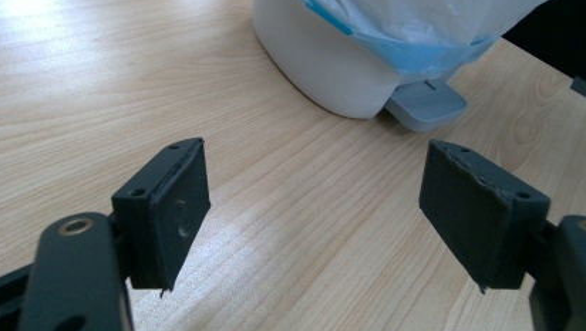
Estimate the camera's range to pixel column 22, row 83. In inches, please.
about 7.6 inches

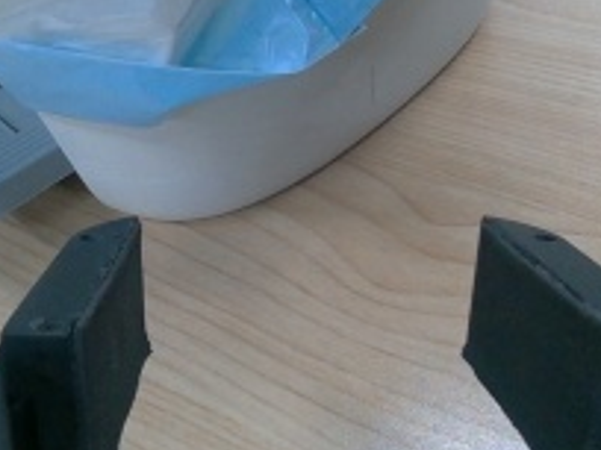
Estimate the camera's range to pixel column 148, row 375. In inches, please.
about 6.2 inches

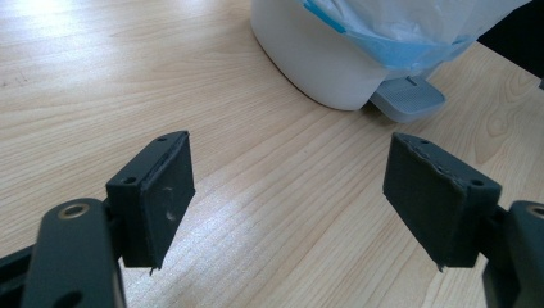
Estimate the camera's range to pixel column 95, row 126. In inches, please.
about 7.1 inches

